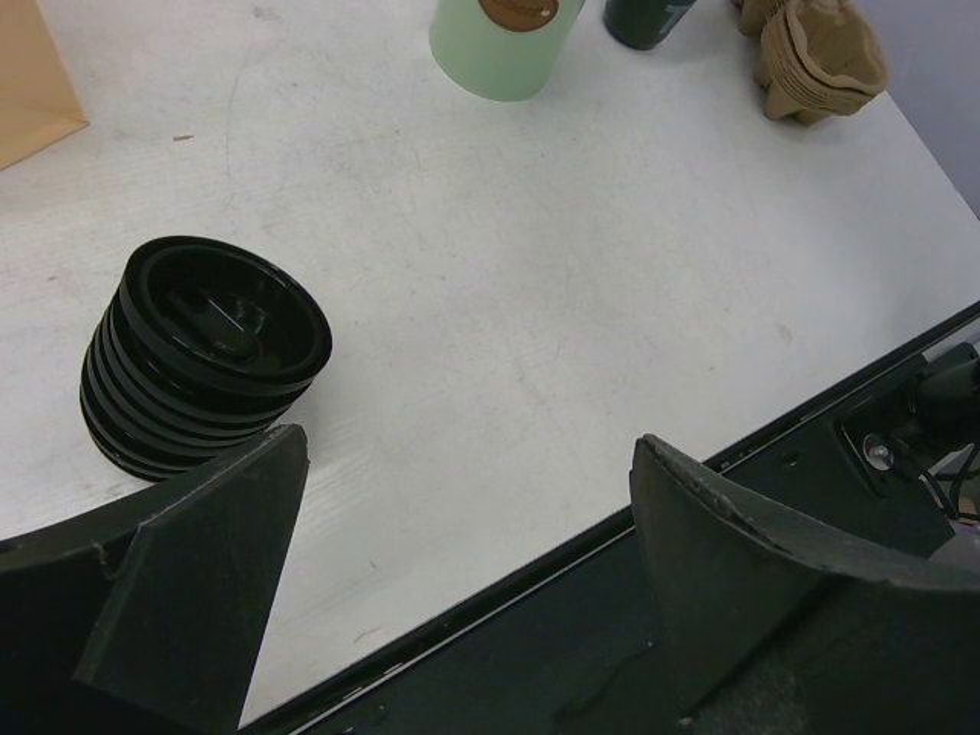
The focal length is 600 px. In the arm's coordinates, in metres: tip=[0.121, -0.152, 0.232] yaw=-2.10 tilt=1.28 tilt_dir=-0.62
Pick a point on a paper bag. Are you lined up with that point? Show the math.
Paper bag: pixel (39, 103)
Spot straight below the gripper: (365, 537)
Offset right in the image ≈ -0.212 m
Offset up in the image ≈ 0.228 m
Image right, in the arm's axes = (cos(yaw), sin(yaw)) = (cos(-2.10), sin(-2.10)) = (-0.505, -0.863)
Image up, in the arm's axes = (-sin(yaw), cos(yaw)) = (0.863, -0.505)
Move = offset right × image right + offset up × image up = -0.212 × (-0.505, -0.863) + 0.228 × (0.863, -0.505) = (0.304, 0.068) m
Target = tip + move = (0.121, -0.152) + (0.304, 0.068) = (0.425, -0.084) m
Distance to move = √(0.304² + 0.068²) = 0.312 m
Lined up (within 0.02 m)? 0.312 ≥ 0.02, so no
